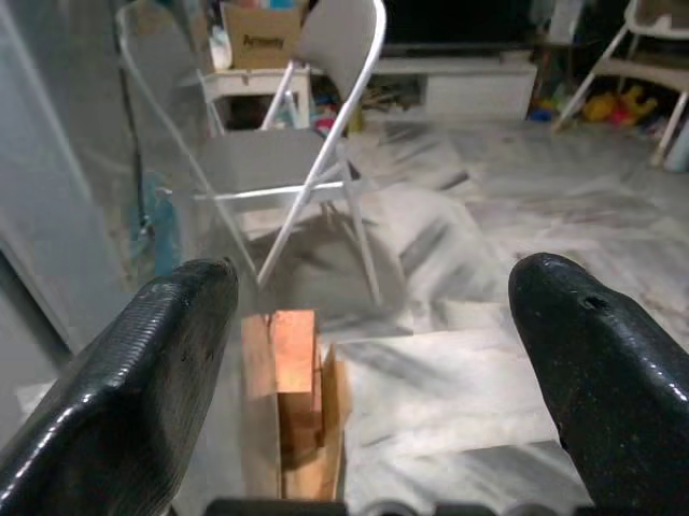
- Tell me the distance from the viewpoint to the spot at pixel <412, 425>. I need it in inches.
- 36.5 in
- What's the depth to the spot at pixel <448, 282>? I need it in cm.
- 129.4 cm
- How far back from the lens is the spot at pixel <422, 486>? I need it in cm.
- 83.4 cm
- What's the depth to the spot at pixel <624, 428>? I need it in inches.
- 2.5 in
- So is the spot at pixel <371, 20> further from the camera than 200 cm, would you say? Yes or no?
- No
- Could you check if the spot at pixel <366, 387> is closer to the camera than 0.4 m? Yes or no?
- No
